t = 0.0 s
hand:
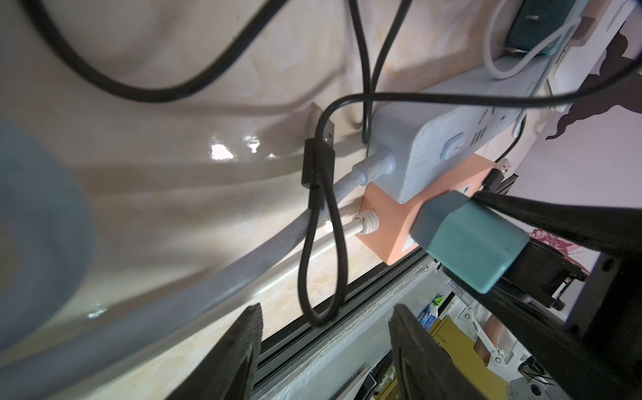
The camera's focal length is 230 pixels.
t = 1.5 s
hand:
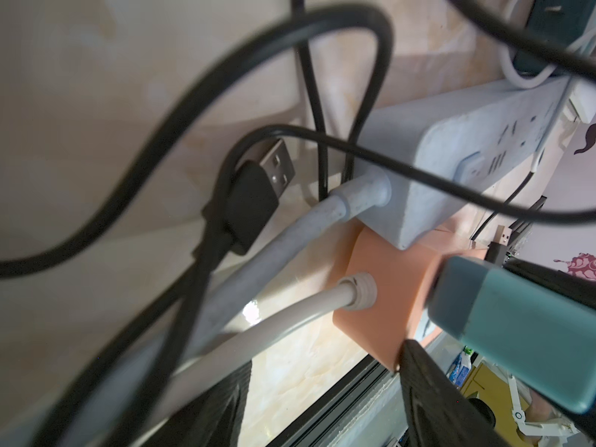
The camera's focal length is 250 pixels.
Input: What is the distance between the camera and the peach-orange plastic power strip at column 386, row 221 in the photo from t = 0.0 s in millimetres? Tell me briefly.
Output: 133 mm from the camera.
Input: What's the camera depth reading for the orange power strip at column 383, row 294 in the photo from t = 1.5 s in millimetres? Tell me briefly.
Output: Estimated at 95 mm.
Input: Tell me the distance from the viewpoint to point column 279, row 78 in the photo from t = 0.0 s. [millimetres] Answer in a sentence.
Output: Its depth is about 70 mm.
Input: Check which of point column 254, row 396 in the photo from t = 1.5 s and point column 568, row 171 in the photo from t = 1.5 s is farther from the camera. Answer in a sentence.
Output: I think point column 568, row 171 in the photo from t = 1.5 s.
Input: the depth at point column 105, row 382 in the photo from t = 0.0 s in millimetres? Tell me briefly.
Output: Looks like 87 mm.
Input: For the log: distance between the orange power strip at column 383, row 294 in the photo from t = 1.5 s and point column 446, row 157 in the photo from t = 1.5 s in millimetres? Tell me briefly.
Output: About 52 mm.
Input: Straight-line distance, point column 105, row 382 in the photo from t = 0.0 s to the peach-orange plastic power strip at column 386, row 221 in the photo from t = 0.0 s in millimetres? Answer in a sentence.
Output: That's roughly 138 mm.
